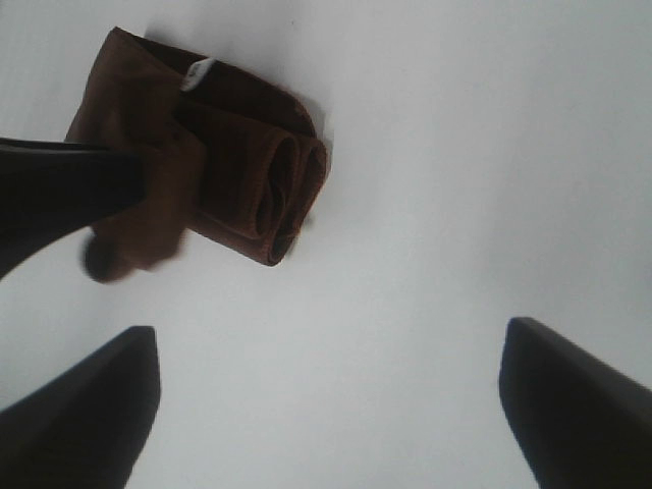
**Question:** Tool tip moves 0.2 m along its heading. Still short of the towel near (x=250, y=164) afterwards? (yes/no)
**Answer:** no

**Question:** In the wrist view, how should the gripper be shifted to sit in line with the towel near (x=250, y=164), in m? Reply in plain English.
**Answer:** That's 0.037 m left and 0.006 m up.

